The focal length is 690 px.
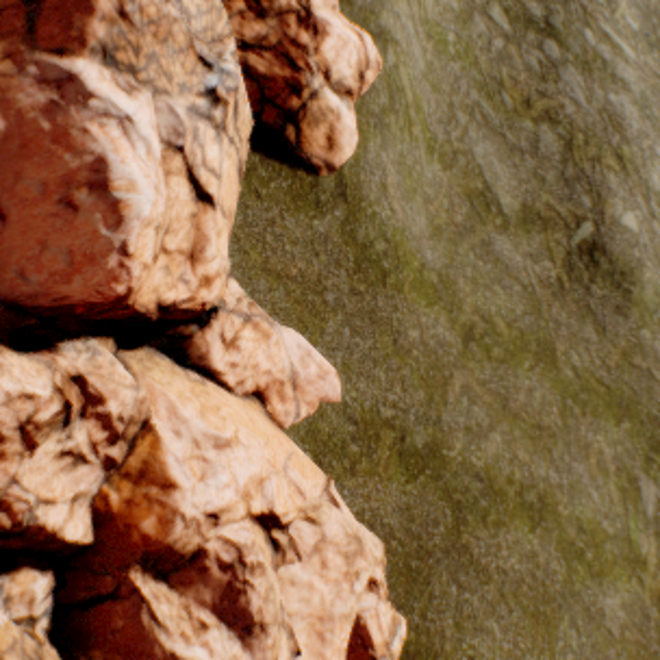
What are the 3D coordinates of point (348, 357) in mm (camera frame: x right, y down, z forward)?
(302, 470, 12621)

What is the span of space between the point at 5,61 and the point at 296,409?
6723mm

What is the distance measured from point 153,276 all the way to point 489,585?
8.70 metres

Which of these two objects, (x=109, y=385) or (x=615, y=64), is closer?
(x=109, y=385)

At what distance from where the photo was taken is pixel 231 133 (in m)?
9.58

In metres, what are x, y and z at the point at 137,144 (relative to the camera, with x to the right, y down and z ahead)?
(-2.12, -2.04, 7.43)

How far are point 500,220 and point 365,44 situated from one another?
17.8ft

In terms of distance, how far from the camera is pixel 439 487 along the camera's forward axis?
42.6 feet

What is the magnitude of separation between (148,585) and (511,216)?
12193 mm

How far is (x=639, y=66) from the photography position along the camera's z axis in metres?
23.0

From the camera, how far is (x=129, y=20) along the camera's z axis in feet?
25.5

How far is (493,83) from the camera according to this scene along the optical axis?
18.3 m

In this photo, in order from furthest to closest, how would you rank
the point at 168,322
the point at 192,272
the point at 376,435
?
the point at 376,435
the point at 168,322
the point at 192,272

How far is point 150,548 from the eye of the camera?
8.65 meters

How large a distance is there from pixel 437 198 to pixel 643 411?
24.9 ft

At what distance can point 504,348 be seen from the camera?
50.3 feet

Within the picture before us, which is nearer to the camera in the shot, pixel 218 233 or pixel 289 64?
pixel 218 233

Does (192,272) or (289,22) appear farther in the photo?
(289,22)

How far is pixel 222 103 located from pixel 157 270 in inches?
95.7

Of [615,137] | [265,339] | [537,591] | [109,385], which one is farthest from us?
[615,137]

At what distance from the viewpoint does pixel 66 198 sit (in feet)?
23.3

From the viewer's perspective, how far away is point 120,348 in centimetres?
884

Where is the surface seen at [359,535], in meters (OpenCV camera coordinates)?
(0.44, 3.26, 11.29)
